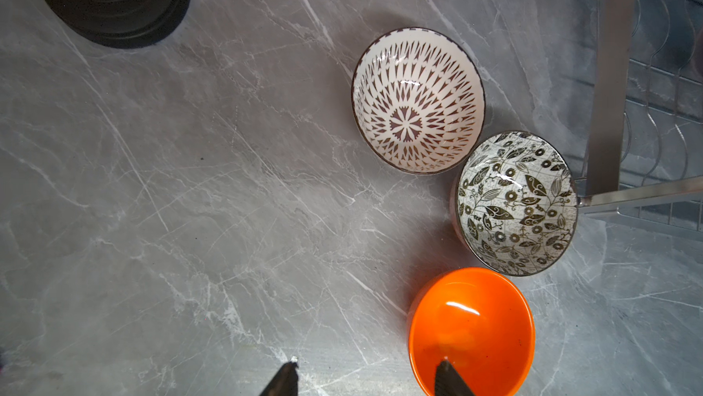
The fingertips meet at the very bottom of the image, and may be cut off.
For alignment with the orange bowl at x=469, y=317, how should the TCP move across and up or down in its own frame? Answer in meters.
Right by 0.096 m, down by 0.097 m

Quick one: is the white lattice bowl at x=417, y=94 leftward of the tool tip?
No

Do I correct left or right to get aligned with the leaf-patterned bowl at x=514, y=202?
Right

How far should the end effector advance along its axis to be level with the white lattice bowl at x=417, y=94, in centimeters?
About 22.0 cm

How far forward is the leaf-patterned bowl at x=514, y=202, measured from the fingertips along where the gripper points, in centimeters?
About 19.1 cm

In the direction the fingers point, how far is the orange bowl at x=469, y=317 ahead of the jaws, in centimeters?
About 12.6 cm

